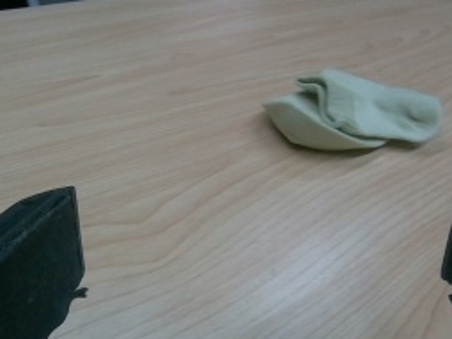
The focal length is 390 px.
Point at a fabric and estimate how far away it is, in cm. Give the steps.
Position in the image: (348, 114)
Edge pixels: (266, 110), (440, 110)
Size in pixels = 440 - 266 = 174 px
True size: about 10.7 cm
Distance = focal length * true size / size in pixels = 390 * 10.7 / 174 = 24.0 cm
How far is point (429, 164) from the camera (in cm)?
22.8
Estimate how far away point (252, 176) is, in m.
0.21
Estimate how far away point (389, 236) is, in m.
0.18
